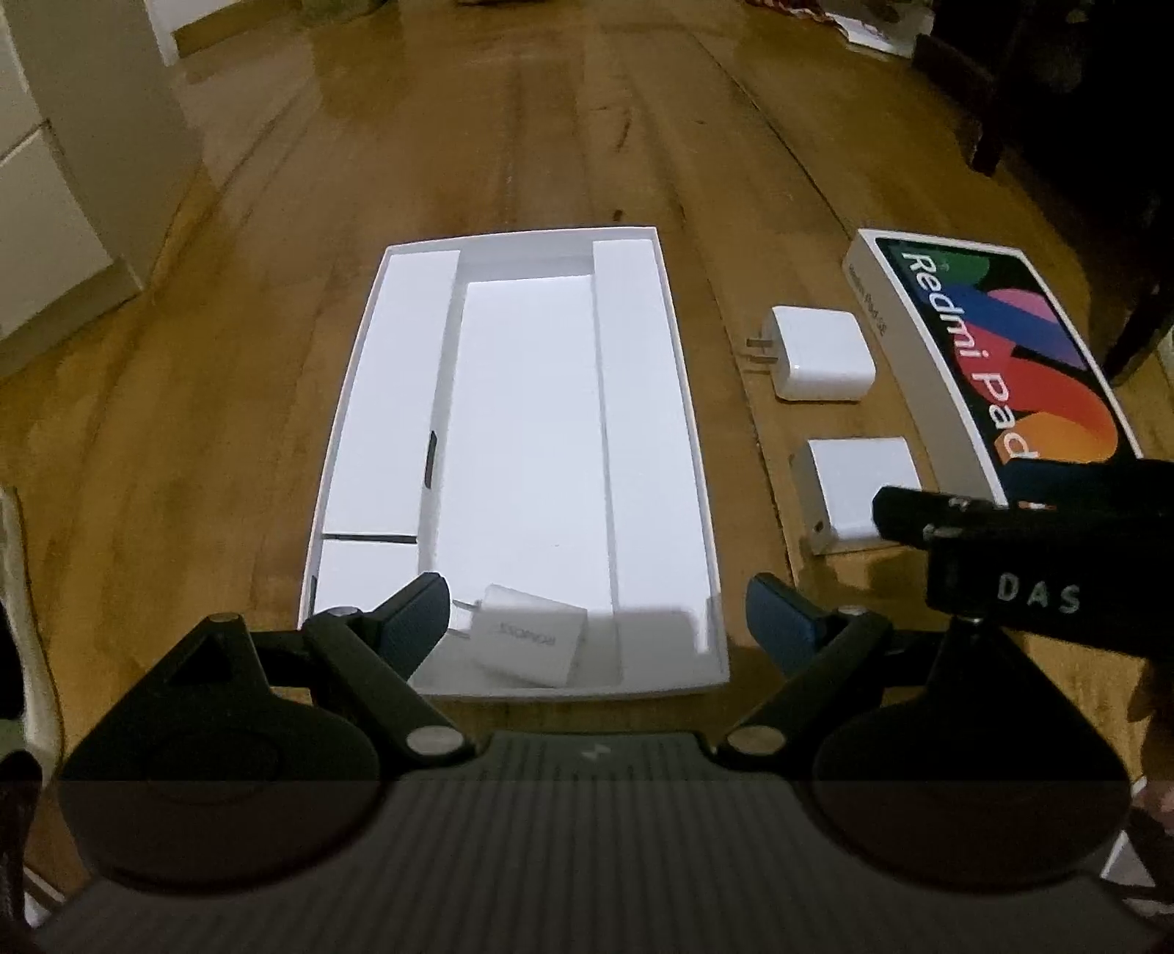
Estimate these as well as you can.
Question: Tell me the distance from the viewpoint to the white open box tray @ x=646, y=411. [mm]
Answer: In this image, the depth of the white open box tray @ x=646, y=411 is roughly 245 millimeters.

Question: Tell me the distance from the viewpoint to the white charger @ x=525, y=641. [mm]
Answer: In this image, the depth of the white charger @ x=525, y=641 is roughly 198 millimeters.

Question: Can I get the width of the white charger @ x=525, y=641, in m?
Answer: The real width of the white charger @ x=525, y=641 is roughly 0.043 meters.

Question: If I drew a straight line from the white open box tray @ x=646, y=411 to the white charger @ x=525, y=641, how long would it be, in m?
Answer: distance from the white open box tray @ x=646, y=411 to the white charger @ x=525, y=641 is roughly 0.113 meters

